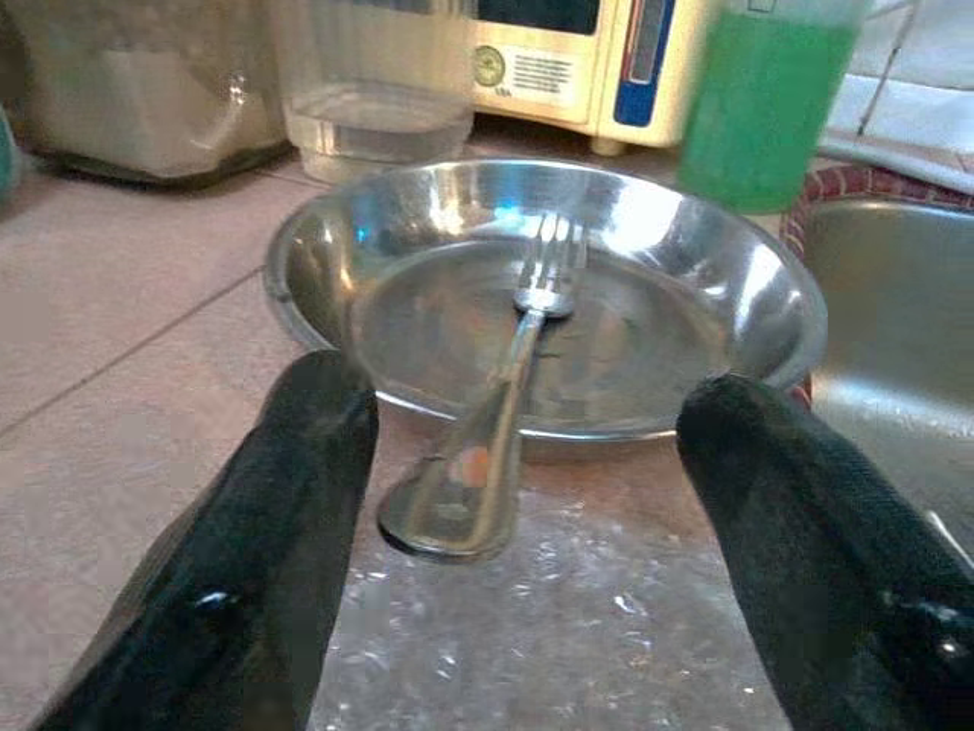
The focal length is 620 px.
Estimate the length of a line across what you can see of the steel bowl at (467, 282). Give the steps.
Real size ≈ 15.4 cm
Endpoints: (274, 241), (817, 357)
Apparent size = sqrt((817 - 274)^2 + (357 - 241)^2) = 555 px
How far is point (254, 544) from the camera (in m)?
0.060
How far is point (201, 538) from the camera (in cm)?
6.1
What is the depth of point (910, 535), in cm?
6.2
